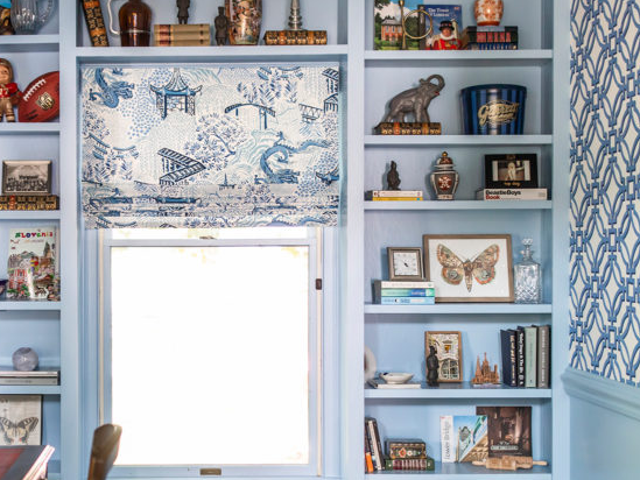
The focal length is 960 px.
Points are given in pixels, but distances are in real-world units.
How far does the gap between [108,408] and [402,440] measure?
1.29 meters

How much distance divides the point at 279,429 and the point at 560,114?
178 cm

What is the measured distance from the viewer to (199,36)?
405cm

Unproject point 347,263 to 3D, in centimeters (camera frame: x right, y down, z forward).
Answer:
(11, 10, 402)

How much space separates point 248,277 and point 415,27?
1.27 meters

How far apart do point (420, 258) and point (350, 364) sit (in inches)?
22.0

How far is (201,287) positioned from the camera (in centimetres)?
424

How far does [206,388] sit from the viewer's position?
4.23 metres

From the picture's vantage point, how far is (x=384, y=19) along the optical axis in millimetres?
4212

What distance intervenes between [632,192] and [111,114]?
2070mm

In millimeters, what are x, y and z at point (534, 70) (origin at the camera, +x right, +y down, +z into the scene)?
(913, -724, 4328)

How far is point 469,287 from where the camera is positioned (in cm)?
415

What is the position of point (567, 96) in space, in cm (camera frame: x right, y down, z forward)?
(100, -58, 412)

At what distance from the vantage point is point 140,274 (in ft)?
13.8

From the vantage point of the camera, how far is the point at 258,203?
13.5ft

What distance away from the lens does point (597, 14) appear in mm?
3865

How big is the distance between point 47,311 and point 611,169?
7.70 feet

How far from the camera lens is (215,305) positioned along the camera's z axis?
4250 millimetres
